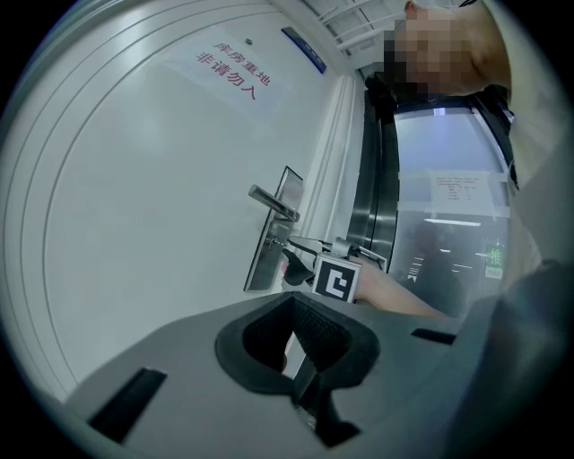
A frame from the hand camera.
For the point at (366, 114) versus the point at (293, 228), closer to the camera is the point at (293, 228).
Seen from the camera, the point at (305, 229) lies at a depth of 36.5 centimetres.
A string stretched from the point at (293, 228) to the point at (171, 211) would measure 27.8 centimetres.
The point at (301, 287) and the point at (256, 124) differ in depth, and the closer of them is the point at (301, 287).
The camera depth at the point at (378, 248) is 55.3 centimetres.
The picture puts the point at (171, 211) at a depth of 18.7 centimetres.
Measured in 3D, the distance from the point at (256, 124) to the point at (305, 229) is 29.6 centimetres.
